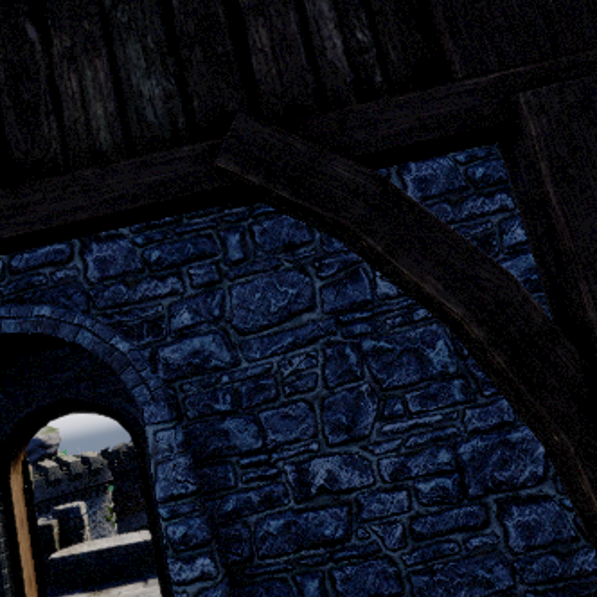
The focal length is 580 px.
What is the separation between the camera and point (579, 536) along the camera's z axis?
5.81 m

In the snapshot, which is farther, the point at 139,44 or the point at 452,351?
the point at 452,351

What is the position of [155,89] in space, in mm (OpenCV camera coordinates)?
(-470, -677, 1831)

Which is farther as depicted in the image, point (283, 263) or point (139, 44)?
point (283, 263)

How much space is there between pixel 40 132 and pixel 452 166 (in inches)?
208

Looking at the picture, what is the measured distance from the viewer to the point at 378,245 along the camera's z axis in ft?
5.60

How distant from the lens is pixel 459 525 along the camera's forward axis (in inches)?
227

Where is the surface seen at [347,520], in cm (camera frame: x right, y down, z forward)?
(44, 217, 569)

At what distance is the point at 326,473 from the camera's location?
18.9 ft

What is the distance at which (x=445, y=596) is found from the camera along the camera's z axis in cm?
563

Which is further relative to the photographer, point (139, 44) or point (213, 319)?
point (213, 319)

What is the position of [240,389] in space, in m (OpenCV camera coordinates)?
(-0.63, 0.94, 5.87)

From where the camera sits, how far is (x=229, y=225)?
6181 mm

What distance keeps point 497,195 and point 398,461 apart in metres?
2.91

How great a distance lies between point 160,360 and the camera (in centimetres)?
587

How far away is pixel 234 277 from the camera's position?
19.9 feet

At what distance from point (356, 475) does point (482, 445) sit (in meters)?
1.24

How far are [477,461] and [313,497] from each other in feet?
5.29

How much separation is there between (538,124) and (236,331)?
4.49 meters

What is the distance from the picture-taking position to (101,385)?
23.2 feet

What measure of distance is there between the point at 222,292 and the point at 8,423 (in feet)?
11.1
